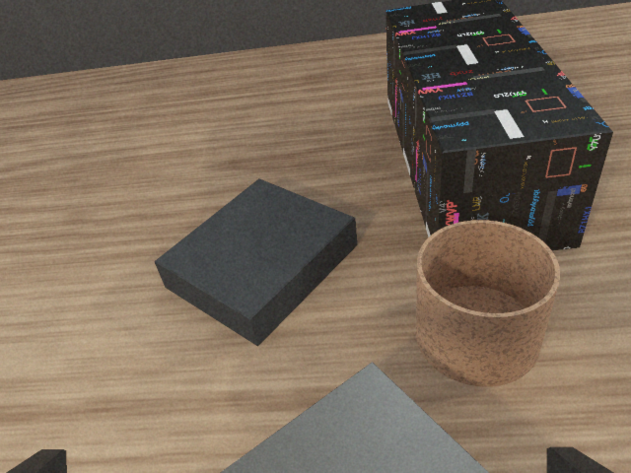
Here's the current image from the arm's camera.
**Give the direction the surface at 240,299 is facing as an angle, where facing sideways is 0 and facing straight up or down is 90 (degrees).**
90

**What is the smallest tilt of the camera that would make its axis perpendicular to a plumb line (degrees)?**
42

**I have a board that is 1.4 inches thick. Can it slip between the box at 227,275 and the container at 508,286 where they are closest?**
yes

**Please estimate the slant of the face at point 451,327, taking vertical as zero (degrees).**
0

